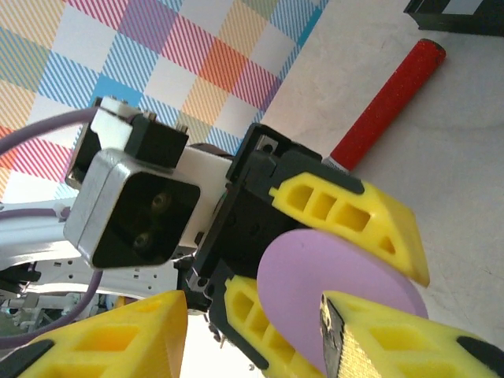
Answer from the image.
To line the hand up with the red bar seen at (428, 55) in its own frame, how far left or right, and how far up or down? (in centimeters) 21.9 cm right; 5.4 cm up
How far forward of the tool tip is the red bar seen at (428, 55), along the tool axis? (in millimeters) roughly 346 mm
